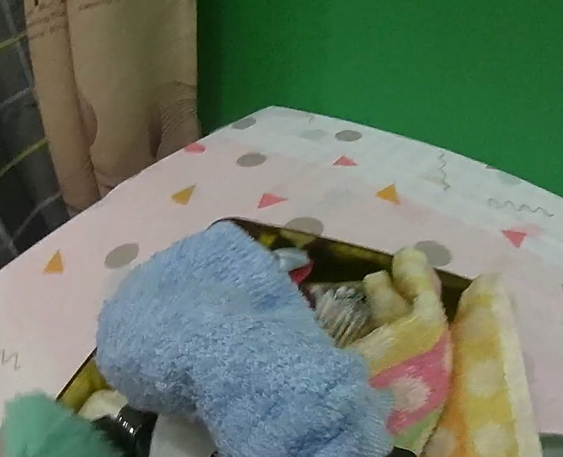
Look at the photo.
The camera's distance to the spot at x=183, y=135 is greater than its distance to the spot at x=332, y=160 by 19.5 centimeters.
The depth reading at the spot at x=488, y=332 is 13.8 centimeters.
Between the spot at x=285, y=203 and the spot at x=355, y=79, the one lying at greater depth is the spot at x=355, y=79.
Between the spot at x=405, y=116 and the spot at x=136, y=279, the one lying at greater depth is the spot at x=405, y=116.
